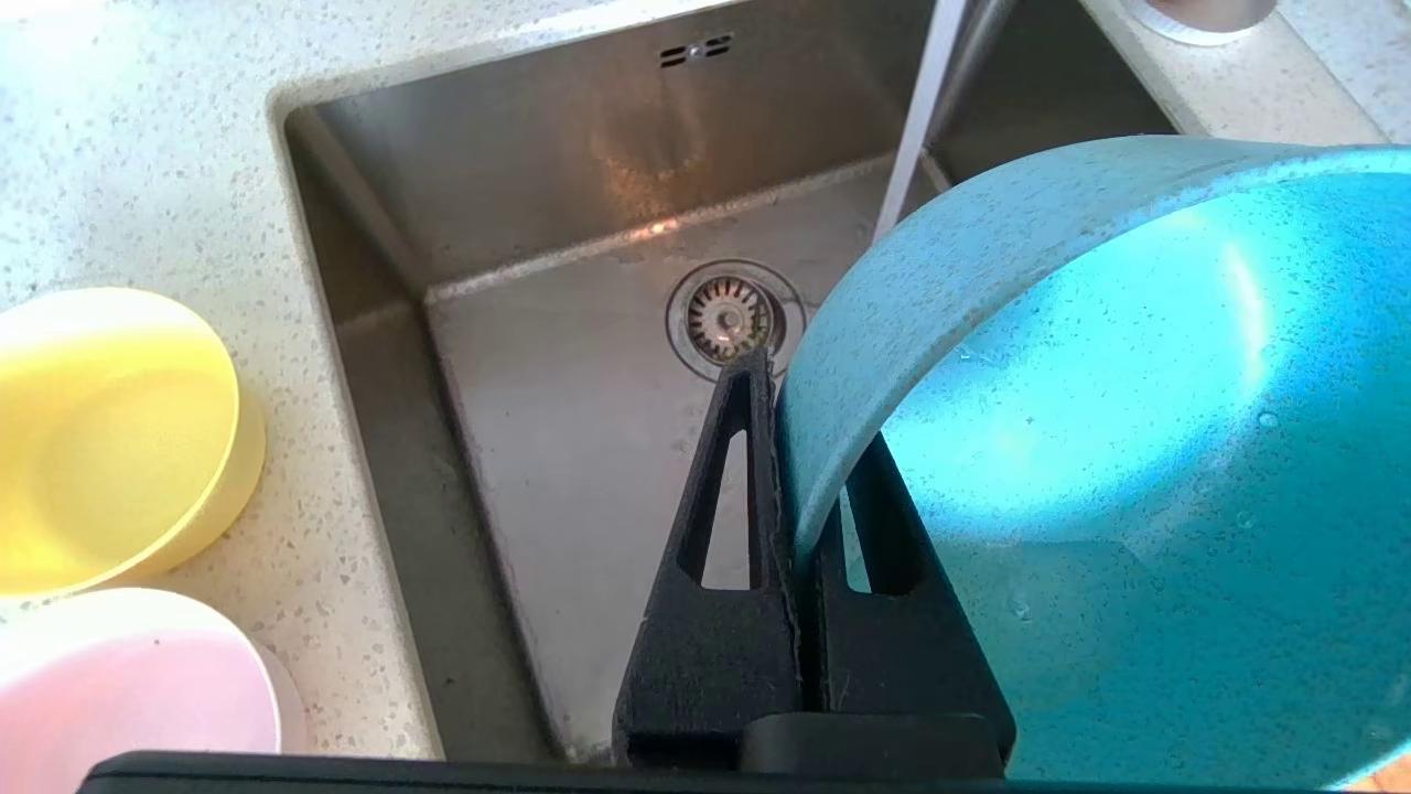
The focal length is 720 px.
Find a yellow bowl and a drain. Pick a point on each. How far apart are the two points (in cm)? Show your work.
Yellow bowl: at (129, 420), depth ≈ 31.4 cm
Drain: at (736, 307), depth ≈ 60.4 cm
Offset in the image plane ≈ 29.3 cm
Depth offset = 60.4 − 31.4 = 29.0 cm
Total distance = √(offset in the image plane² + depth offset²) = √(29.3² + 29.0²) = 41.2 cm
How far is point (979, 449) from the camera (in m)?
0.17
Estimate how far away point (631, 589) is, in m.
0.52
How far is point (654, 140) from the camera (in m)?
0.54
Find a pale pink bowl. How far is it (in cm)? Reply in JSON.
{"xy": [135, 674], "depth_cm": 26.6}
